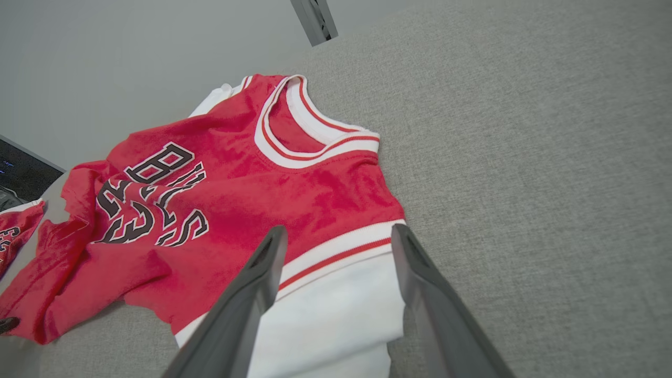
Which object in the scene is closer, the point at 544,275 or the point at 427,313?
the point at 427,313

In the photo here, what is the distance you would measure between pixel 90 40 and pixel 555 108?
81.7 centimetres

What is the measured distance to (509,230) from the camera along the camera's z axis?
123 millimetres

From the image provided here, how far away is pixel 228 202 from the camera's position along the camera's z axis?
0.593 ft

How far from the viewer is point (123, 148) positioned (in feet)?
0.818

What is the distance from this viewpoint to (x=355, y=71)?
0.248 m

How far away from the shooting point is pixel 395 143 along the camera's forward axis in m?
0.176

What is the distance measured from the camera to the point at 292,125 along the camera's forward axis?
0.734 ft

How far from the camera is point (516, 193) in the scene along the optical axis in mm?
130

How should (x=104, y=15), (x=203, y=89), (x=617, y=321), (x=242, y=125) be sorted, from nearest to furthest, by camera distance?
(x=617, y=321) < (x=242, y=125) < (x=104, y=15) < (x=203, y=89)

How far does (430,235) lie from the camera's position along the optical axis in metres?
0.136

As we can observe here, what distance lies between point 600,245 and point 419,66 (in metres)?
0.171

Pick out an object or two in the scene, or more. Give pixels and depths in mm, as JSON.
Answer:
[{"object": "jersey", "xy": [262, 199], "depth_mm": 173}]

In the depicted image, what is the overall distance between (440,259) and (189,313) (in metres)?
0.151

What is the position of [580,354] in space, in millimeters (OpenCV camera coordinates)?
(93, 63, 93)

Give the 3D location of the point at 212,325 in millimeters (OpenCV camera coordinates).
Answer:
(-29, 32, 60)

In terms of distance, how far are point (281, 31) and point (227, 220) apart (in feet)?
1.704

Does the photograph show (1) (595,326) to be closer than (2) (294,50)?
Yes
